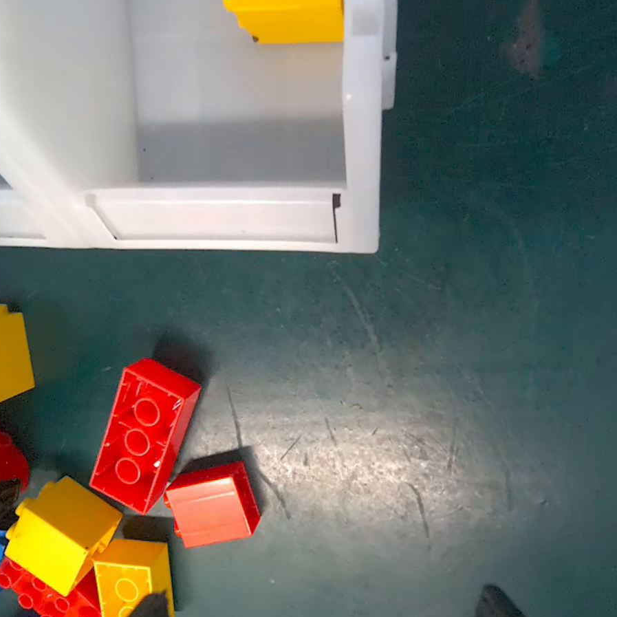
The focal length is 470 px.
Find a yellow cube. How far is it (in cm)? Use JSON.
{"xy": [63, 531], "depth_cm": 23.3}
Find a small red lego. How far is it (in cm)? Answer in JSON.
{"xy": [155, 393], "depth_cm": 21.8}
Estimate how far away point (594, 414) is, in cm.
20.4
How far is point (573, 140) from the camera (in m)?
0.183
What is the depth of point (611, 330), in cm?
19.6
